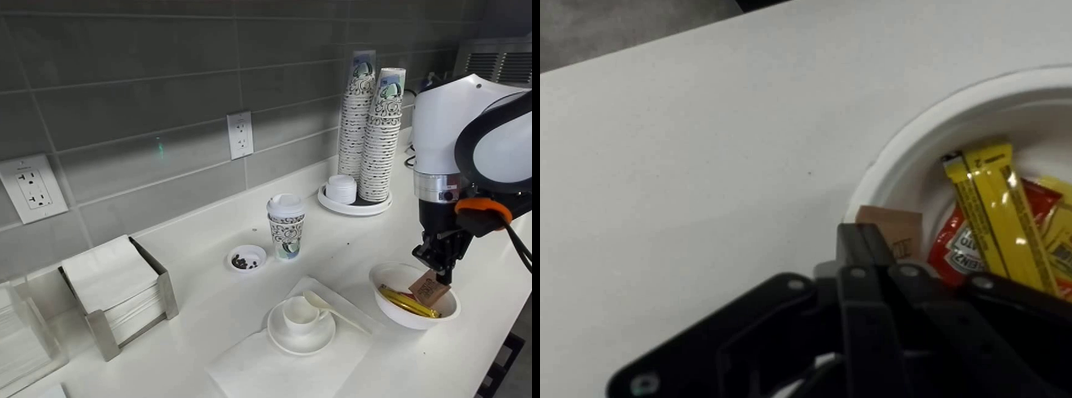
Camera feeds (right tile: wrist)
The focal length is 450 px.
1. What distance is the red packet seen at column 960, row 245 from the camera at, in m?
0.21 m
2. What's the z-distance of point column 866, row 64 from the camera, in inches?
9 in
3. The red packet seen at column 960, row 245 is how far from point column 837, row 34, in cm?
11 cm
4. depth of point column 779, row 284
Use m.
0.12 m
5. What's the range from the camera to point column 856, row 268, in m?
0.13 m
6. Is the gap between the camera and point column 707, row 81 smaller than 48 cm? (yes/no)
Yes
